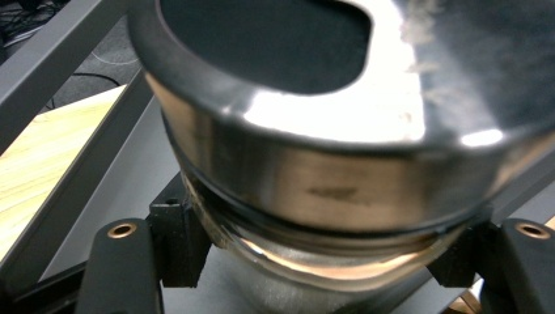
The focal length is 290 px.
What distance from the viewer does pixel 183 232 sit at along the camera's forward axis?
0.245 feet

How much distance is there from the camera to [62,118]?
0.34 metres

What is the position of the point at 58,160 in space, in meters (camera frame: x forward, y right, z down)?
(0.306, -0.239, 0.003)

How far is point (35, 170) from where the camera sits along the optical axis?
299 mm

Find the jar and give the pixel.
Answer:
(327, 151)

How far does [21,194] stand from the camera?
0.933 ft

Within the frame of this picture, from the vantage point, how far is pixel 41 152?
0.31m

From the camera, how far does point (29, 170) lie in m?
0.30

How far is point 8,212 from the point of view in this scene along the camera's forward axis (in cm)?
27.4

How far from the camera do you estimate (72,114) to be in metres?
0.34
